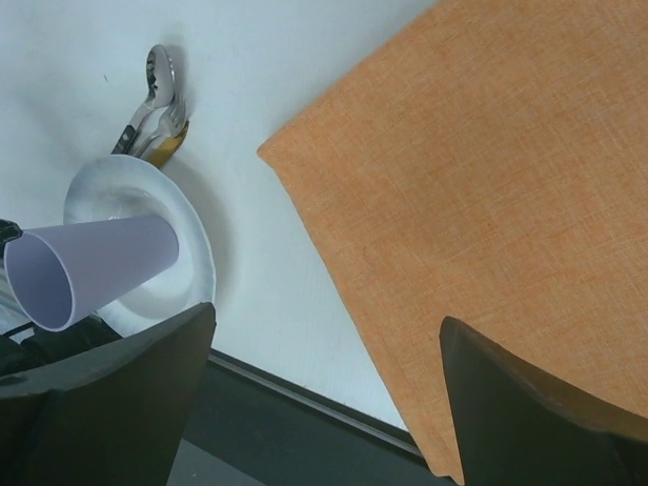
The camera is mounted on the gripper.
How distant is pixel [149, 26] from pixel [635, 388]?
Options: 33.1 cm | 50.8 cm
50.8 cm
How distant is pixel [247, 339] from pixel [93, 64]?
Options: 4.4 cm | 16.7 cm | 32.5 cm | 8.6 cm
32.5 cm
How distant is pixel [264, 128] from pixel [505, 171]?
Options: 182.3 cm | 20.5 cm | 88.1 cm | 42.5 cm
20.5 cm
How far away from the viewer does pixel [517, 77] sit?
Options: 27.4 cm | 16.8 cm | 10.3 cm
27.4 cm
What's the camera's distance to pixel [93, 64]?
Options: 117.8 cm | 42.1 cm | 70.4 cm
42.1 cm
